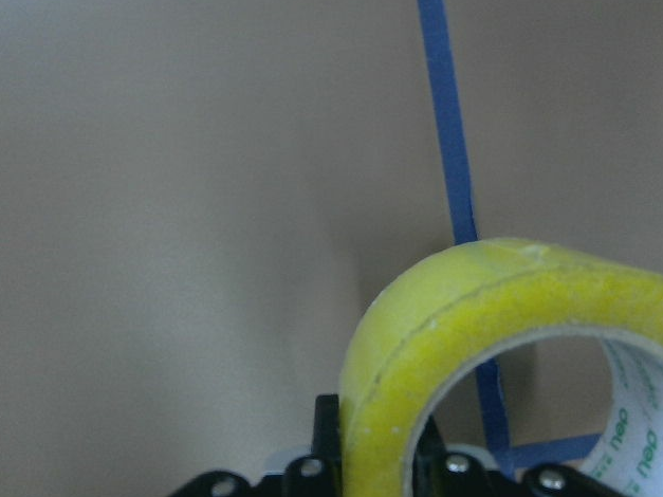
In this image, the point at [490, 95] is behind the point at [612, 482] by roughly 26 millimetres.
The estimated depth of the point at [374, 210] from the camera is 200 millimetres.
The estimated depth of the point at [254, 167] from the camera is 201 millimetres.
